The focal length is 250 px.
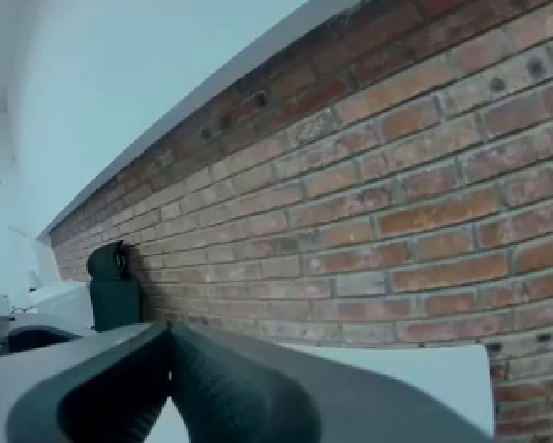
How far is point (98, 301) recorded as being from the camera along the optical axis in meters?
0.957

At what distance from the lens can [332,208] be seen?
0.559 meters

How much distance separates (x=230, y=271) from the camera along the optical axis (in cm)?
72.4

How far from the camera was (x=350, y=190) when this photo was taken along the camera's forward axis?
0.532m

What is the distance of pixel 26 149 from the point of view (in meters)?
1.213

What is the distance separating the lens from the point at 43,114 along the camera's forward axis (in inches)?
36.08

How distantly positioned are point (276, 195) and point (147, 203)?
519 millimetres

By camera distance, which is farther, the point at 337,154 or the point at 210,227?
the point at 210,227

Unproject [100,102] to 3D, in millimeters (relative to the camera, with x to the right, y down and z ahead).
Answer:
(-551, -397, 641)

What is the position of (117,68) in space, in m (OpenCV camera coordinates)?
(-0.433, -0.454, 0.563)

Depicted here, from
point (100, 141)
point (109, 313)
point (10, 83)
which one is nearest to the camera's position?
point (100, 141)

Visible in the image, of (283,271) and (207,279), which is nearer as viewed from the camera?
(283,271)

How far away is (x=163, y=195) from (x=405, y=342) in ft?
2.580

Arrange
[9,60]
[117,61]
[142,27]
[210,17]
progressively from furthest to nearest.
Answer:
[9,60], [117,61], [142,27], [210,17]

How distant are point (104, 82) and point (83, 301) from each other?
3.425 ft

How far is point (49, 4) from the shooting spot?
0.672 m

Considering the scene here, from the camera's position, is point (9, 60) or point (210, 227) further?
point (9, 60)

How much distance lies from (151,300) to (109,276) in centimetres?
20.7

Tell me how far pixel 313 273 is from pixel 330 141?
0.956 ft

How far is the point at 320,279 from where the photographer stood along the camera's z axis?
0.605 metres

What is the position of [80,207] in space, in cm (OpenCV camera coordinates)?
(-110.1, -6.9, 116.1)

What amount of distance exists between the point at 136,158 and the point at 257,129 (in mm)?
522

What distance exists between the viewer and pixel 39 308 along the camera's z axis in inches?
31.22
